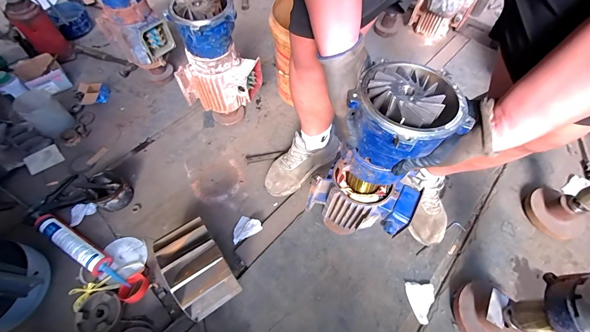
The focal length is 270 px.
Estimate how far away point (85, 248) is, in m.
0.745
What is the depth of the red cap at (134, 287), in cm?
73.0
